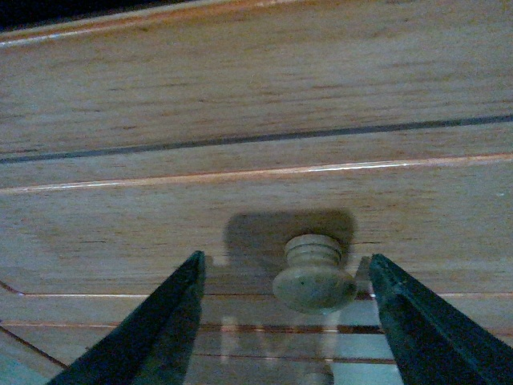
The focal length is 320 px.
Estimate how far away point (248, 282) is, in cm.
12.4
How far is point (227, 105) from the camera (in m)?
0.071
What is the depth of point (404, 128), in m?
0.072
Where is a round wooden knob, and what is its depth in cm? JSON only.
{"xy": [314, 277], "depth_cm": 8.9}
